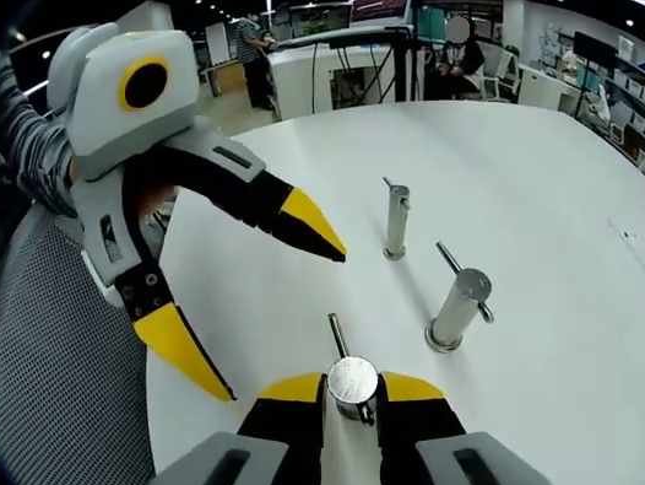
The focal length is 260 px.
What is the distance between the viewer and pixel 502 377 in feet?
0.407

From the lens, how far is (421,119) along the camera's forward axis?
1.357 ft

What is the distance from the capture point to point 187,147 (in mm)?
127

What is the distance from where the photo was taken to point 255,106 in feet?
10.381

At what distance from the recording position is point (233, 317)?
7.42 inches

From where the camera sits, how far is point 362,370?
9.3 cm

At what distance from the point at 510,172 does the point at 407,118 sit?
21.7cm

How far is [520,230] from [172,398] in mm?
347

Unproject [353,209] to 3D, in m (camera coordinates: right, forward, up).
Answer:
(0.031, 0.256, 0.033)

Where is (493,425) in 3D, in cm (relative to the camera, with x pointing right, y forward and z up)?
(10.5, 10.4, -11.2)

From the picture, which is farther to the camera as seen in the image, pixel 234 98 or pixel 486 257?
pixel 234 98

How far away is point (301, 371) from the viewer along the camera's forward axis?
0.153 m

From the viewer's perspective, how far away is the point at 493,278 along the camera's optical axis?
178 mm

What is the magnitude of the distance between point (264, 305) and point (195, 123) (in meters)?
0.139

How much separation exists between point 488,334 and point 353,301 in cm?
10.3

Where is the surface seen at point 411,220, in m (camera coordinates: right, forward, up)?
(0.084, 0.235, 0.022)

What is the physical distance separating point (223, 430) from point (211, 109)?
183.21 inches

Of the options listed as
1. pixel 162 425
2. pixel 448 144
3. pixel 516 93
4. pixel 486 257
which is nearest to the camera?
pixel 162 425

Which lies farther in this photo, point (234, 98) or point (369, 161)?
point (234, 98)

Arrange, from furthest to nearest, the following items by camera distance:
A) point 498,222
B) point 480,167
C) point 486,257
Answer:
point 480,167 → point 498,222 → point 486,257

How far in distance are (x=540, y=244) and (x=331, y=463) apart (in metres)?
0.261

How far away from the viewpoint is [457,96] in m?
1.776

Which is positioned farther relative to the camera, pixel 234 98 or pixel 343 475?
pixel 234 98
